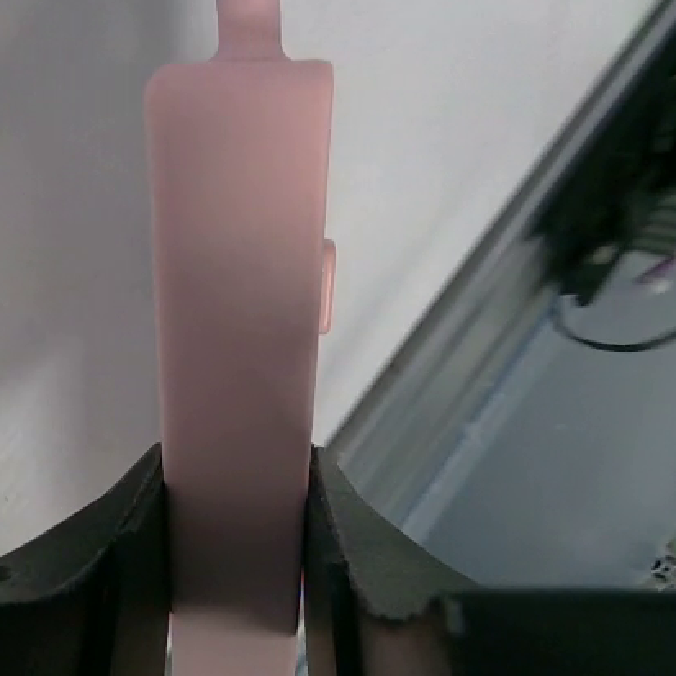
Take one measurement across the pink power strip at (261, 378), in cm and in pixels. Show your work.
Physical size: about 2.4 cm
Edge pixels: (161, 378), (315, 378)
Size in pixels = 315 - 161 = 154 px
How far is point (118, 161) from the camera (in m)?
0.165
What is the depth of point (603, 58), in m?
0.282
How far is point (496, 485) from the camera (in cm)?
36.0
